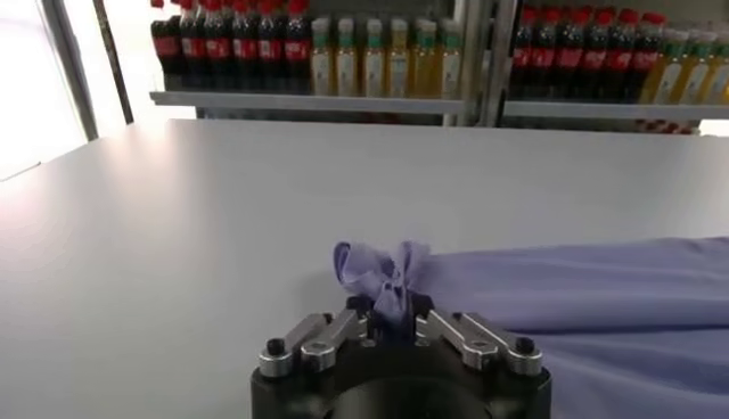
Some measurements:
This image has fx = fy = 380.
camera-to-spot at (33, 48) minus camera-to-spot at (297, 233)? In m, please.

1.299 m

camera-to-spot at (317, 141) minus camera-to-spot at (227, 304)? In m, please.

0.263 m

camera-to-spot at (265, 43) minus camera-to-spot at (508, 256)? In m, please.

0.724 m

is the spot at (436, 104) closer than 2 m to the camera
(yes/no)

yes

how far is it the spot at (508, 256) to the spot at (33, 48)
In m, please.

2.174 m

